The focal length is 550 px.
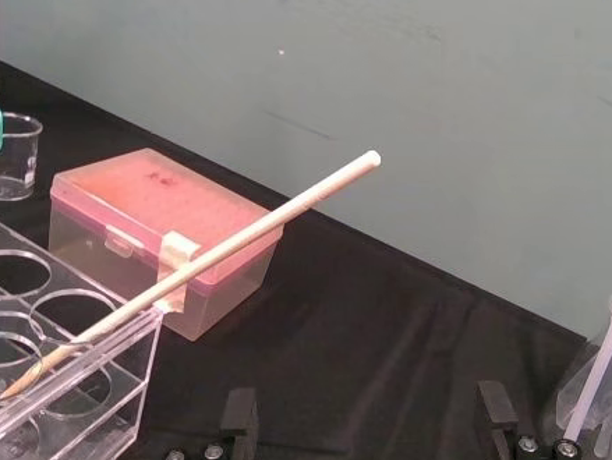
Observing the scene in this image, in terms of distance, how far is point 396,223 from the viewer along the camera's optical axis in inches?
30.63

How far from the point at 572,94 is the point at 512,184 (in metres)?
0.132

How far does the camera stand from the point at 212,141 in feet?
2.780

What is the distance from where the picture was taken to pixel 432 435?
1.022 feet

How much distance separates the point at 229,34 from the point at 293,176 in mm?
221

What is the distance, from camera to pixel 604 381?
30.7 centimetres

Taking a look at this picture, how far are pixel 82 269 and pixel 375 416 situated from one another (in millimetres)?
192

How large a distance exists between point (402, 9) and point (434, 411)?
1.705 ft

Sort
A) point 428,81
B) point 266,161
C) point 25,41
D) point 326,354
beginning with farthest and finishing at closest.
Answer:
point 25,41, point 266,161, point 428,81, point 326,354

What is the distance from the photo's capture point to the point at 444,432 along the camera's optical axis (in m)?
0.315

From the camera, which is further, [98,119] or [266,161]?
[266,161]

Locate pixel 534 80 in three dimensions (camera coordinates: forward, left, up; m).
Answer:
(0.643, -0.277, 0.182)

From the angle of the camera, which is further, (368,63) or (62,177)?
(368,63)

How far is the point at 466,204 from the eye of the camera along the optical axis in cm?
72.8

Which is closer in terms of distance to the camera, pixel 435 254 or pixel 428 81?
pixel 428 81

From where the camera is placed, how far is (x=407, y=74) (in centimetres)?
69.8

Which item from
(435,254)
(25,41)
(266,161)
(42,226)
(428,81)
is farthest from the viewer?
(25,41)

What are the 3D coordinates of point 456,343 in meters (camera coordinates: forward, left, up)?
(0.394, -0.109, -0.082)

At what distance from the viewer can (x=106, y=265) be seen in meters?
0.321

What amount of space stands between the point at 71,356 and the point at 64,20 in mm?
821

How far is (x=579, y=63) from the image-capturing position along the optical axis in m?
0.618

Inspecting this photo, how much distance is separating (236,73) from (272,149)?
0.121 m

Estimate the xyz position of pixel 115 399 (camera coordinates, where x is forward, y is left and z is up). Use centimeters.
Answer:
(23.2, 7.8, -6.9)
